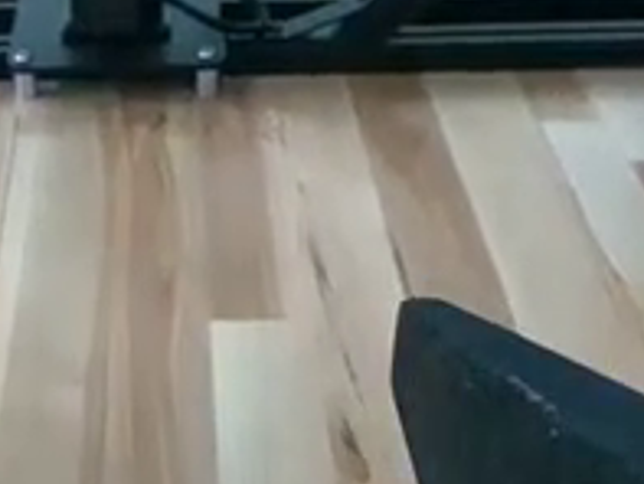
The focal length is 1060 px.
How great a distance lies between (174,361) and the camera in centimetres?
46.1

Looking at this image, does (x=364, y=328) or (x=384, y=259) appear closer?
(x=364, y=328)

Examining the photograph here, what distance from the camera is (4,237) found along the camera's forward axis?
1.677 feet

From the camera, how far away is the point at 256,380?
1.504 feet

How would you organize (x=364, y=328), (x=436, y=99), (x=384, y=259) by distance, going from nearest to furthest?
1. (x=364, y=328)
2. (x=384, y=259)
3. (x=436, y=99)

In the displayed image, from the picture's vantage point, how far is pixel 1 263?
19.53 inches

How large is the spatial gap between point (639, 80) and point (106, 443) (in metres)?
0.40

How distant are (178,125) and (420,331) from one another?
1.645 ft

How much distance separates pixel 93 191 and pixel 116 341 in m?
0.11

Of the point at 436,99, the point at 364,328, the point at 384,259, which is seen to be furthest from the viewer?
the point at 436,99

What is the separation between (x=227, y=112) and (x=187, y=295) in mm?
156

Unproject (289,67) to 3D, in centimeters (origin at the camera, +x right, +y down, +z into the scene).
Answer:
(-2.1, -10.4, 64.1)

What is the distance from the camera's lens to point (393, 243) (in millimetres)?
535

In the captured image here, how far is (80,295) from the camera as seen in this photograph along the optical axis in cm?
48.4

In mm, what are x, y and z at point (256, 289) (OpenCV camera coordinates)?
(-32, 22, 501)

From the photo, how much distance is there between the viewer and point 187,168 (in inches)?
22.33

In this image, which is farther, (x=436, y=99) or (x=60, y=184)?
(x=436, y=99)

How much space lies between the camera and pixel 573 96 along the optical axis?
64.9 cm

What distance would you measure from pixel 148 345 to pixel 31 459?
0.08 meters

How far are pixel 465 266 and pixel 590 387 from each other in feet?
1.43

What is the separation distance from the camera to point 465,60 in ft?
2.16

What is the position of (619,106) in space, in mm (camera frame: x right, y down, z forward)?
(160, -77, 643)

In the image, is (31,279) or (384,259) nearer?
(31,279)
